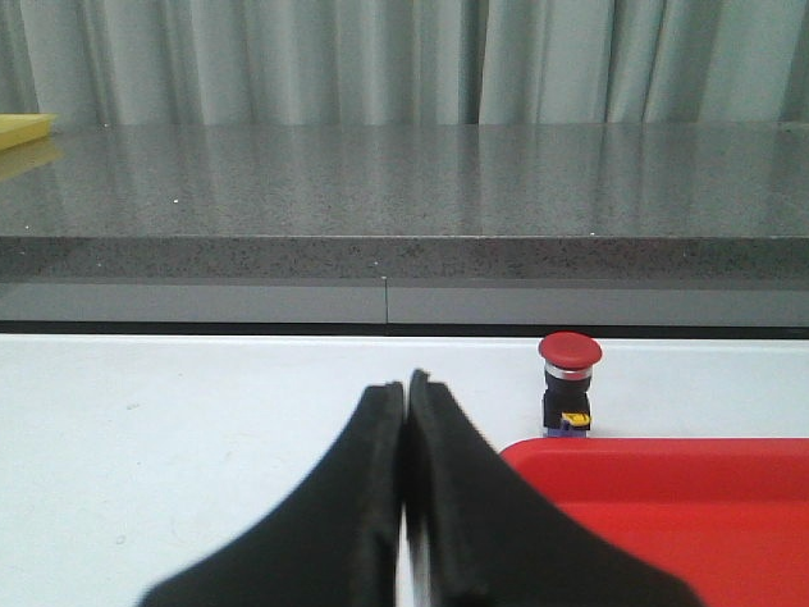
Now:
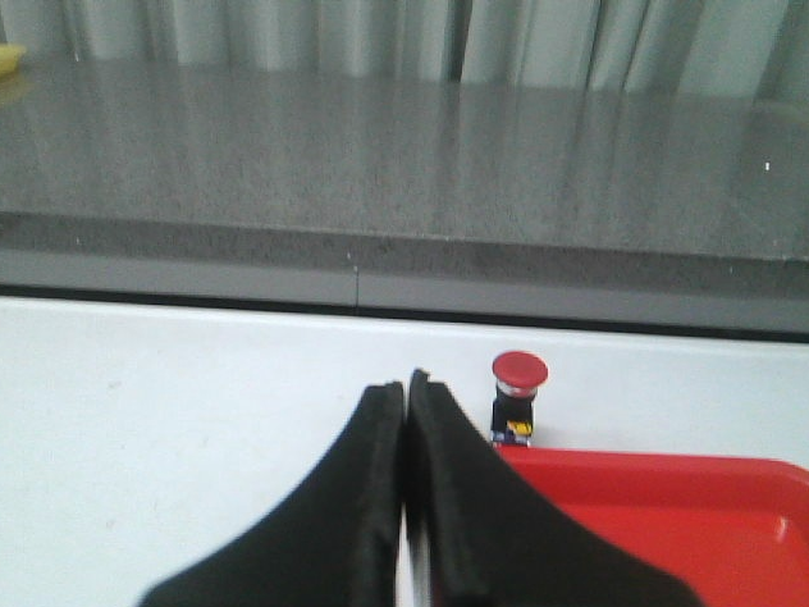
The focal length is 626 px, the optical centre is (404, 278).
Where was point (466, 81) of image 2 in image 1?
[484, 123]
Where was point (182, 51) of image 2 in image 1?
[207, 116]
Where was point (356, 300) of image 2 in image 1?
[387, 318]
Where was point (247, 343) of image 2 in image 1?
[273, 361]
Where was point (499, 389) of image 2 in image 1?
[549, 375]
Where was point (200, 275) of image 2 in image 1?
[223, 296]
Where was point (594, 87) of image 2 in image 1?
[613, 120]
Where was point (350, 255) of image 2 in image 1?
[377, 262]
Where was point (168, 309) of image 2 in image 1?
[190, 334]
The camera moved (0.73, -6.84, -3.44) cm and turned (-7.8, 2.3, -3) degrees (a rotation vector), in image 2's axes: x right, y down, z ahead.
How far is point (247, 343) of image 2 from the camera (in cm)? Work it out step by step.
In image 1: (273, 361)
Lens distortion: small
Without the rotation = (273, 361) rotated by (7.8, -2.3, 3) degrees = (246, 268)
Shift in y = 268 - 343 = -75 px
Pixels from centre = 268 - 278 = -10 px
Depth = (focal length * move down - pixels from centre * move ahead) / shift = (626 * (-6.84) - (-10) * (-3.44)) / (-75) = (-4281.84 - 34.4) / (-75) = -4316.24 / (-75) = 57.5 cm
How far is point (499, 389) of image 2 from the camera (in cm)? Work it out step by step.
In image 1: (549, 375)
Lens distortion: small
Without the rotation = (549, 375) rotated by (7.8, -2.3, 3) degrees = (518, 295)
Shift in y = 295 - 389 = -94 px
Pixels from centre = 295 - 278 = 17 px
Depth = (focal length * move down - pixels from centre * move ahead) / shift = (626 * (-6.84) - 17 * (-3.44)) / (-94) = (-4281.84 - (-58.48)) / (-94) = -4223.36 / (-94) = 44.9 cm
